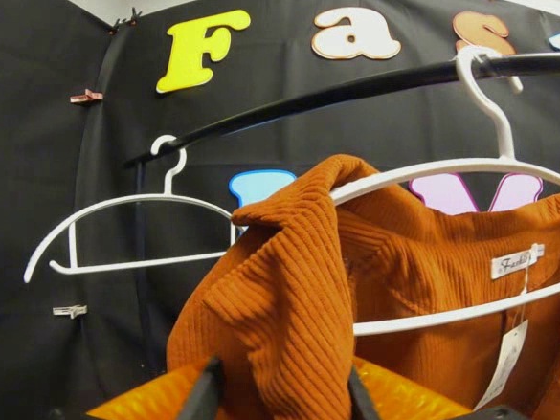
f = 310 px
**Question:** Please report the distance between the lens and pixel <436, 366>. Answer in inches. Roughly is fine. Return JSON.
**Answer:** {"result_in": 6}

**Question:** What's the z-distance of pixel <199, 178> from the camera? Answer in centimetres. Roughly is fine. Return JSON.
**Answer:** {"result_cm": 77}

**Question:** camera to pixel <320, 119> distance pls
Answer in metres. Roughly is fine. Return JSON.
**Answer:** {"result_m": 0.71}

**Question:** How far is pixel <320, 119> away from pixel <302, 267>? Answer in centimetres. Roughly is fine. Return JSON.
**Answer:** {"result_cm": 68}

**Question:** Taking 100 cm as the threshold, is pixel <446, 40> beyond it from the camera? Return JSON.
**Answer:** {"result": false}

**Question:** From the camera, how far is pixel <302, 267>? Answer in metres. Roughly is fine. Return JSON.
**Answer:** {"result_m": 0.10}

